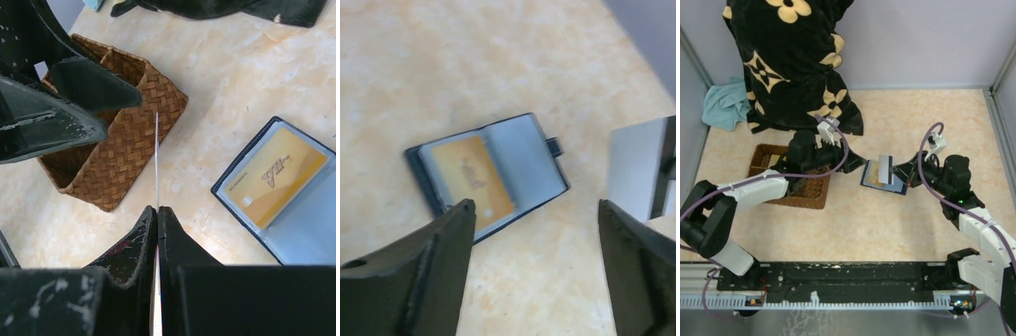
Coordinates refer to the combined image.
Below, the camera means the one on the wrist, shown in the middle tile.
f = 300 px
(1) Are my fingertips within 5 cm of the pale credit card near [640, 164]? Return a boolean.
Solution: false
